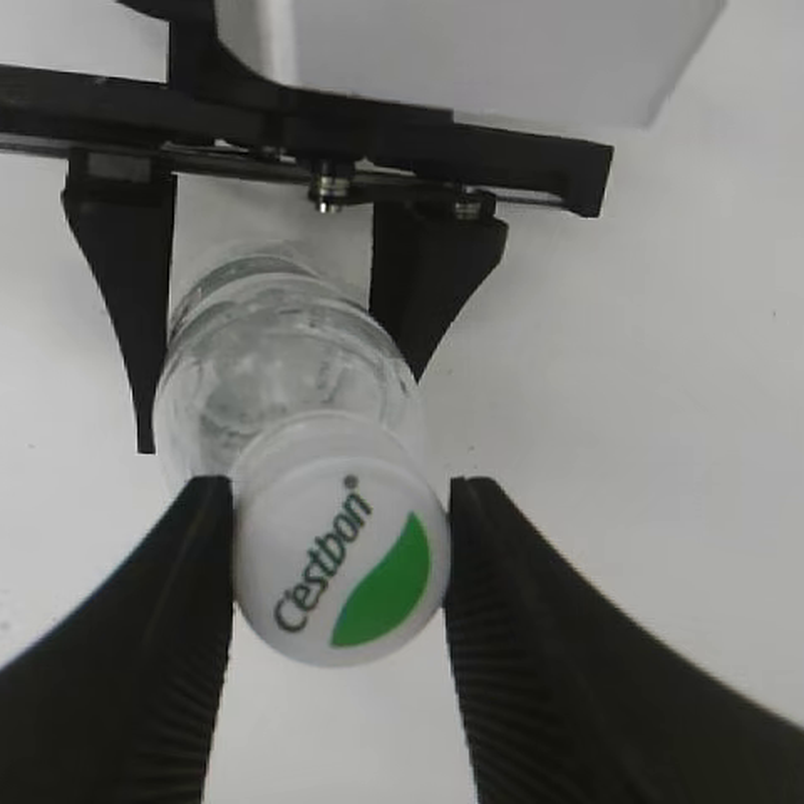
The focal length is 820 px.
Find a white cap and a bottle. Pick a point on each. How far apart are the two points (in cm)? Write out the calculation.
White cap: at (340, 528), depth ≈ 11.1 cm
Bottle: at (285, 394), depth ≈ 15.3 cm
Offset in the image plane ≈ 2.0 cm
Depth offset = 15.3 − 11.1 = 4.2 cm
Distance = √(offset in the image plane² + depth offset²) = √(2.0² + 4.2²) = 4.7 cm
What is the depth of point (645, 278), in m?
0.305
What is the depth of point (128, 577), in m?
0.090
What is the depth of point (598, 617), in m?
0.082
